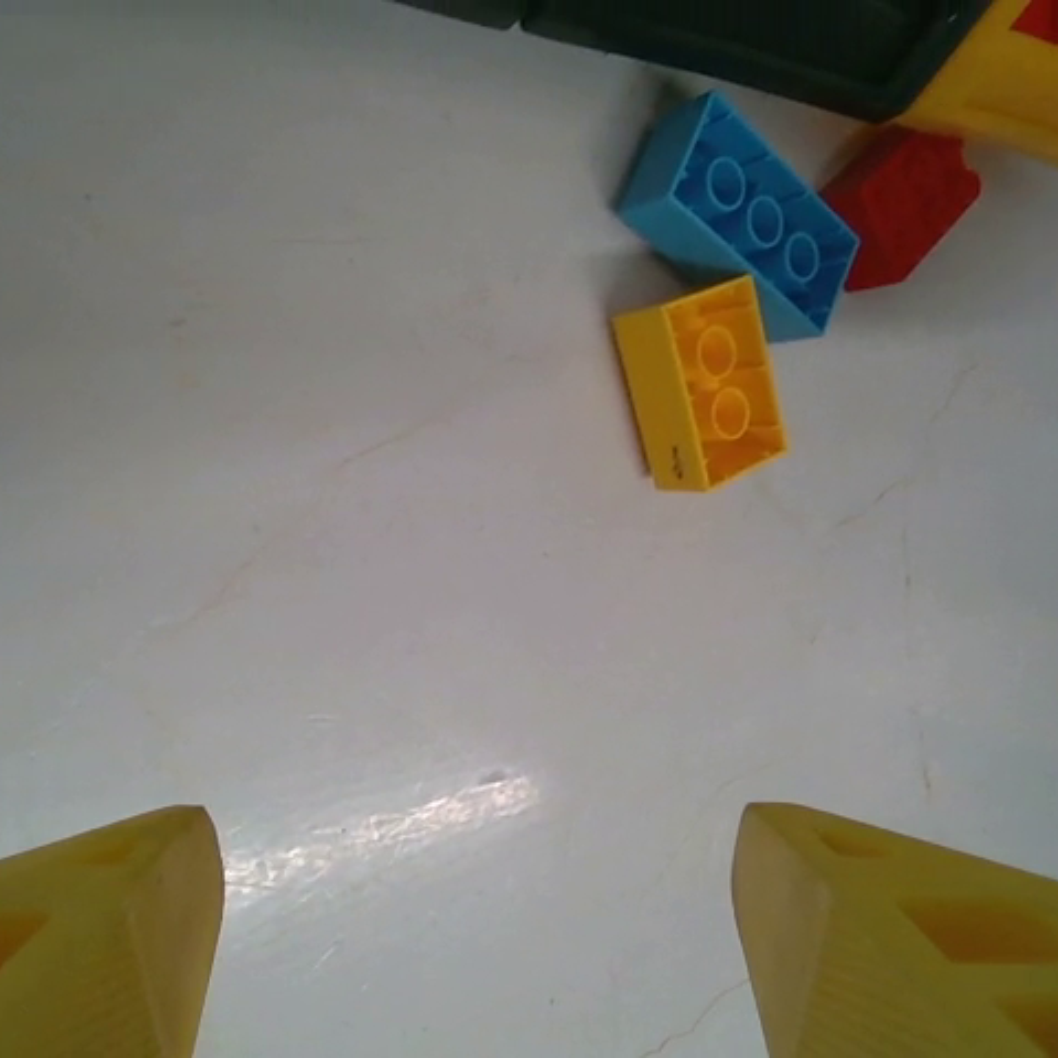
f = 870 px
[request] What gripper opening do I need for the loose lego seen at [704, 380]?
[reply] 3.8 centimetres
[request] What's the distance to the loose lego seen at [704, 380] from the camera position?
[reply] 22.0 centimetres
